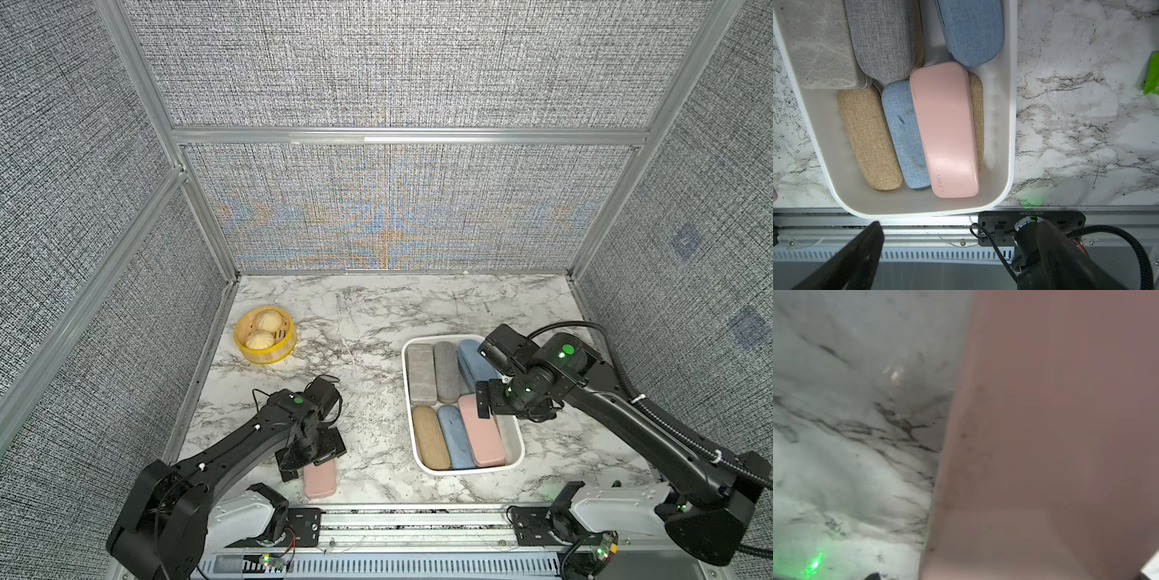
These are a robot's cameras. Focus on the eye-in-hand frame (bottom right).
Tell me the distance between the camera and the spot at (912, 488). (Unit: centimeters) Just the number.

9.9

distance camera the spot at (833, 481)
(Unit: centimeters) Just the number.

10.1

Give the depth of the spot at (793, 363) relative to the camera. (Unit: centimeters) Just the number.

8.1

How far would I have to move to get from the spot at (793, 363) to the spot at (796, 300) in a straight line, in centimeters? Just the number.

1.7

How far are the spot at (833, 481) and the spot at (932, 302) from each other, in centimeters? Just the number.

7.2

